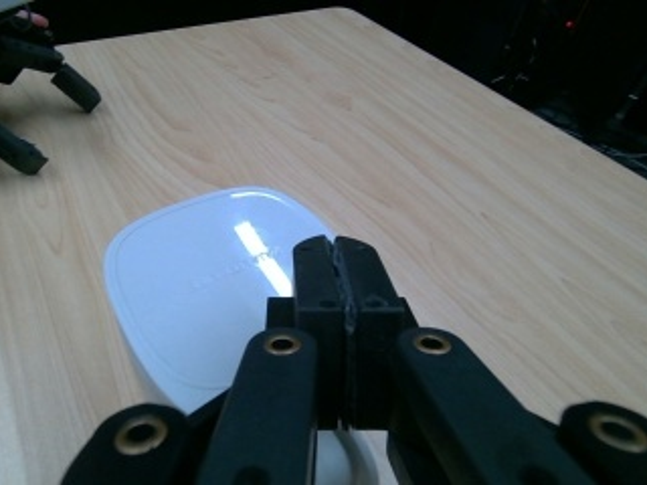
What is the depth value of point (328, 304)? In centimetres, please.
8.2 centimetres.
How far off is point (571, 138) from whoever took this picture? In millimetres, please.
462 millimetres.
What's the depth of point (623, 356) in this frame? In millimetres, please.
281 millimetres.
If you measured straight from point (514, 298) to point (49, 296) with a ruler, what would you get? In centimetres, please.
29.6 centimetres.
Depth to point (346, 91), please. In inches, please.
18.7 inches.
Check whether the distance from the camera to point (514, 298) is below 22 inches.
Yes.
